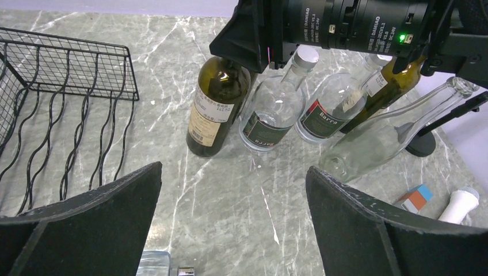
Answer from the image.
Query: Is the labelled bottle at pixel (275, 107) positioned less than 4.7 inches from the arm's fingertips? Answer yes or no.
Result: no
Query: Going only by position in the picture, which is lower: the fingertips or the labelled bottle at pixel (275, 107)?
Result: the fingertips
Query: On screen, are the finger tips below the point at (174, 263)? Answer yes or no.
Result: no
